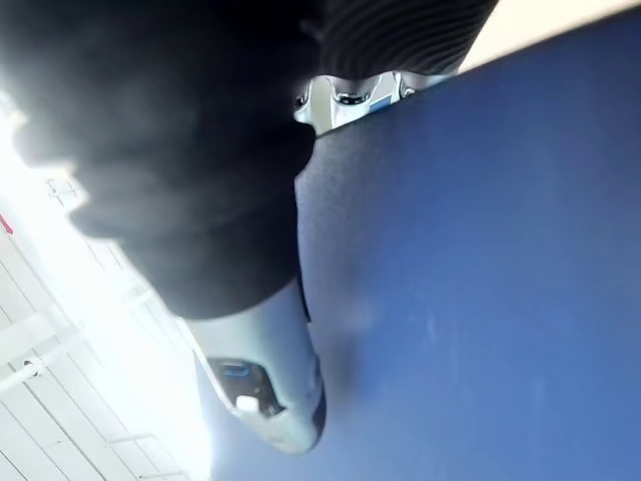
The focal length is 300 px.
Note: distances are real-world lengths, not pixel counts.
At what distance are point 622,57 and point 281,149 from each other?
88 millimetres

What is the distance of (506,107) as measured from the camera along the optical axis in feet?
0.291

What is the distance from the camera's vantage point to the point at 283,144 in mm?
62

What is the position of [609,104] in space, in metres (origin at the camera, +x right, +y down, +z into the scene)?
(0.076, -0.037, 0.074)

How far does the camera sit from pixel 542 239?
0.093m

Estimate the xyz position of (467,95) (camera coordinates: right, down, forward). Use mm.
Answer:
(47, -47, 90)

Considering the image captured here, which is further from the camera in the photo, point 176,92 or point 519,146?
point 519,146

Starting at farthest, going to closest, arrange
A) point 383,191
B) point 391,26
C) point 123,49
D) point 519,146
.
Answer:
point 383,191, point 519,146, point 391,26, point 123,49

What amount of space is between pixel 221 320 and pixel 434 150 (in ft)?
0.276

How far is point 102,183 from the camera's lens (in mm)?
52

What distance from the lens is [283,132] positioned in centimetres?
6.1

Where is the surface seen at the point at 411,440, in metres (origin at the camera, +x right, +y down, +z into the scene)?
(0.040, 0.074, 0.120)

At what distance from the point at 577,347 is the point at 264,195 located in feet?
0.324

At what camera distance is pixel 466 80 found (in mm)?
89

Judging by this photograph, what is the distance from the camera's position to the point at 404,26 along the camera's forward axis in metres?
0.072

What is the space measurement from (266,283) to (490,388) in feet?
0.300

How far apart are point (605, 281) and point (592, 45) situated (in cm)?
6.2

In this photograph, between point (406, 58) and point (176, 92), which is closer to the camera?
point (176, 92)

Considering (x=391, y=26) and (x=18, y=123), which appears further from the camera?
(x=391, y=26)

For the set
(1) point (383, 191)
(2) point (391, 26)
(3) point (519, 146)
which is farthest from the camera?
(1) point (383, 191)

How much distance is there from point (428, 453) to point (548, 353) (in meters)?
0.060

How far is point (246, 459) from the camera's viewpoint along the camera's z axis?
12.5 centimetres

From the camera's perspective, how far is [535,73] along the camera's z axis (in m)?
0.087
